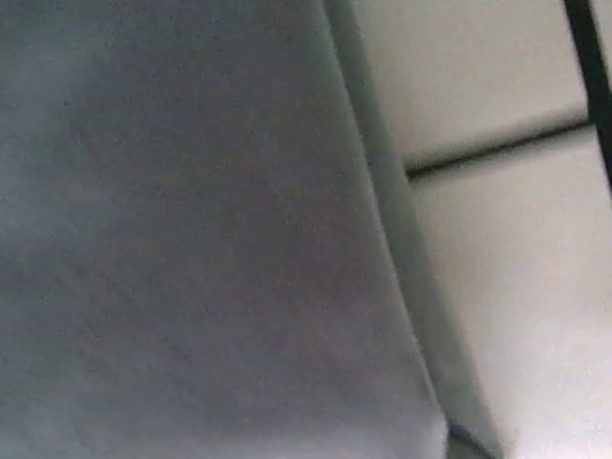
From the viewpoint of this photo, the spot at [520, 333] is 0.128 m away.
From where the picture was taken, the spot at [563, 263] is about 0.122 m away.
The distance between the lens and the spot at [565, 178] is 0.119 m.
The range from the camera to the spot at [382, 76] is 0.129 m.
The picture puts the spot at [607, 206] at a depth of 0.117 m.
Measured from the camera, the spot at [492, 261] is 0.128 m away.
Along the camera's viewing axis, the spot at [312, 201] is 0.121 m out.
